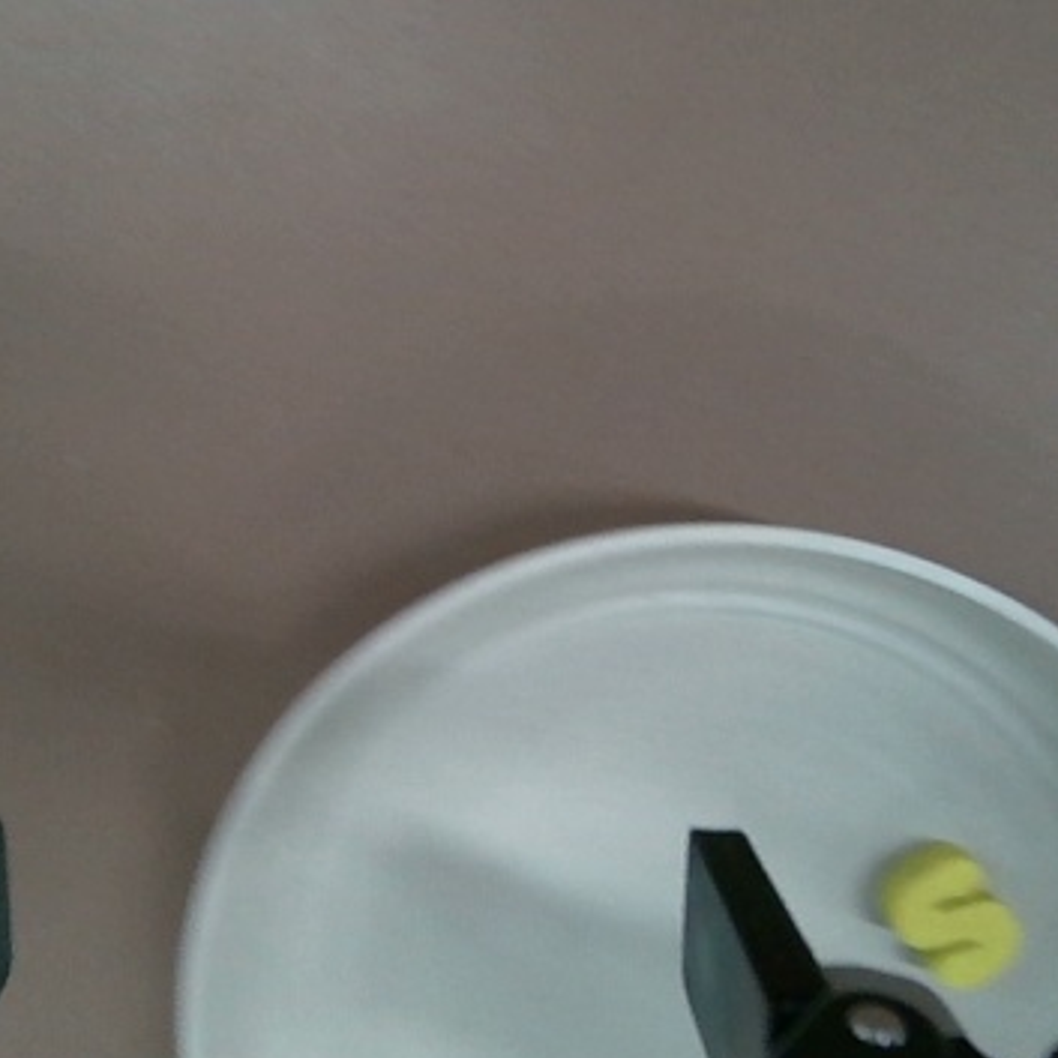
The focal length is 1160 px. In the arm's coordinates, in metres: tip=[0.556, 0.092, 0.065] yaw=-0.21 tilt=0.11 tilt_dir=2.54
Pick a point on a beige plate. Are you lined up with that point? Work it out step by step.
Beige plate: at (603, 714)
Spot straight below the gripper: (406, 722)
Error right in the picture ≈ 0.038 m
Error up in the picture ≈ 0.000 m
Picture right, in the arm's axes = (cos(yaw), sin(yaw)) = (cos(-0.21), sin(-0.21)) = (0.978, -0.208)
Picture up, in the arm's axes = (-sin(yaw), cos(yaw)) = (0.208, 0.978)
Move = error right · picture right + error up · picture up = 0.038 · (0.978, -0.208) + 0.000 · (0.208, 0.978) = (0.037, -0.008) m
New position = tip + move = (0.556, 0.092) + (0.037, -0.008) = (0.593, 0.084) m
Length of the move = √(0.037² + (-0.008)²) = 0.038 m
Lined up (within 0.02 m)? 0.038 ≥ 0.02, so no
